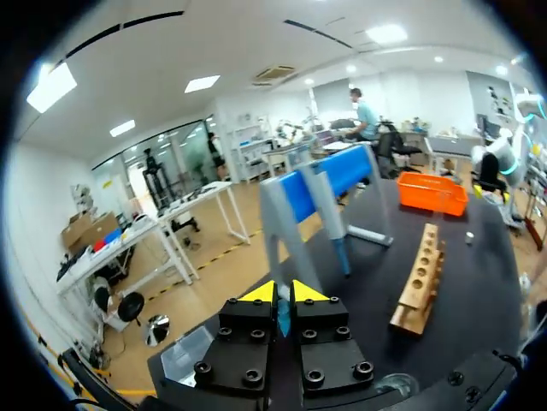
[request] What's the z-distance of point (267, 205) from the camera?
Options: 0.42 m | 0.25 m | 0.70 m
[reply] 0.25 m
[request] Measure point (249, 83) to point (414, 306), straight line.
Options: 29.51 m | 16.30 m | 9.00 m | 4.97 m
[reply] 4.97 m
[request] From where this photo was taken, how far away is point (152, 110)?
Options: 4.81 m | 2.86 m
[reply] 2.86 m
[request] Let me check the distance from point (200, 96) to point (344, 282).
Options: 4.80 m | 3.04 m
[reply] 4.80 m
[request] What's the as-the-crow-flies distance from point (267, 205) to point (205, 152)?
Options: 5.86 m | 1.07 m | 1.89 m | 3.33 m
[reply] 5.86 m
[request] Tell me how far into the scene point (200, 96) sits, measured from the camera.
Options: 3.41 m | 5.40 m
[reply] 3.41 m
